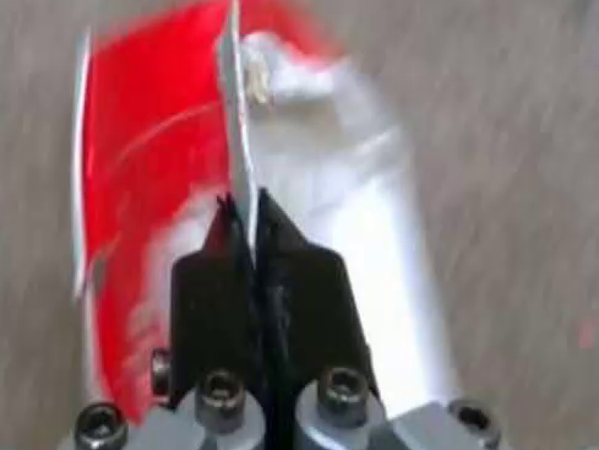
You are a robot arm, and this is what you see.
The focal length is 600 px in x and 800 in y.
**Please tell me the depth of pixel 11,366 as seen from the camera. I need it in centimetres. Round it.**
Approximately 17 cm.

**Please tell me the depth of pixel 546,202 as seen from the camera. I need it in centimetres. Round it.**
Approximately 29 cm.

**Please tell me the depth of pixel 526,331 as seen from the camera. I need it in centimetres. Round it.**
Approximately 25 cm.

**Please tell me the depth of pixel 386,95 as seen from the camera. I need it in centimetres. Round it.**
Approximately 28 cm.

**Please tell me the depth of pixel 268,411 as seen from the camera. I need it in centimetres. Round it.**
Approximately 10 cm.

**Please tell me the depth of pixel 441,97 as seen from the camera. I need it in centimetres. Round it.**
Approximately 29 cm.

**Checking: how far is pixel 577,71 from my camera right now, in centimetres? Round it.**
Approximately 34 cm.

**Pixel 386,95 and pixel 441,97: distance, in centimetres? Round it.**
Approximately 3 cm.

